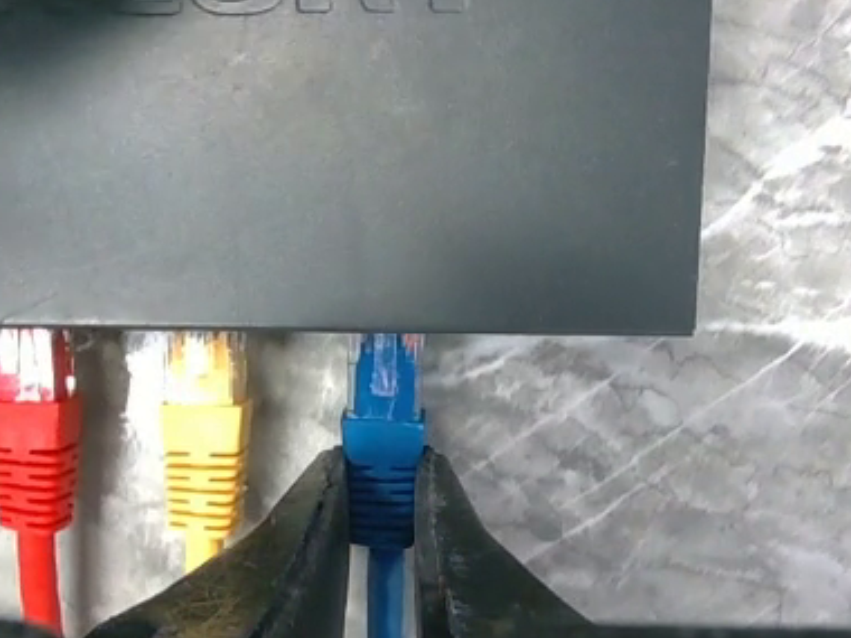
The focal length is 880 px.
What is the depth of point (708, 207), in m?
0.147
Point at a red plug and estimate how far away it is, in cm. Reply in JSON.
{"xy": [30, 413], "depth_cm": 13.9}
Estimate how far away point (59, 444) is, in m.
0.142
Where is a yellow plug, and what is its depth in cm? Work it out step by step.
Pixel: (204, 404)
Edges: (164, 452), (247, 452)
Span in the image = 247 − 164 = 83 px
True span ≈ 1.3 cm
Depth = focal length × true span / span in the image = 880 × 1.3 / 83 = 13.8 cm
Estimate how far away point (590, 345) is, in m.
0.151
